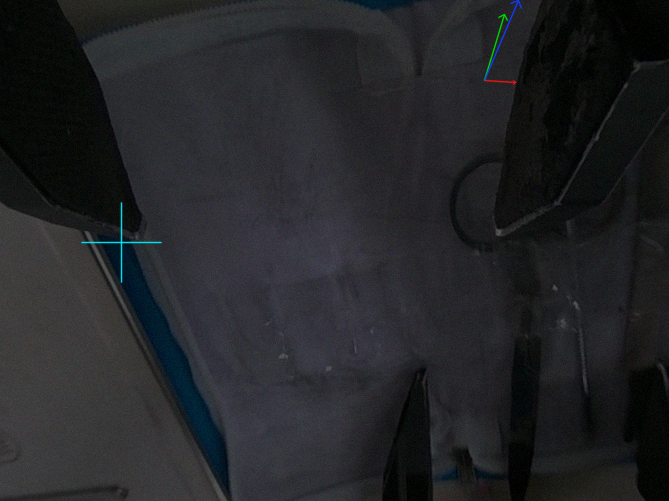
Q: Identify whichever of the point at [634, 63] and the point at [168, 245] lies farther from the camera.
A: The point at [168, 245].
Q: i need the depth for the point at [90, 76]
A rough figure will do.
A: Around 9 centimeters.
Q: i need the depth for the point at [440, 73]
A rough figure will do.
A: Around 13 centimeters.
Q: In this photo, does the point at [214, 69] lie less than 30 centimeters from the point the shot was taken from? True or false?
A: True.
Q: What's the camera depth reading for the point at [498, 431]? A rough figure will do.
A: Around 18 centimeters.
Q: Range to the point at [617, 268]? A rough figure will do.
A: Around 14 centimeters.
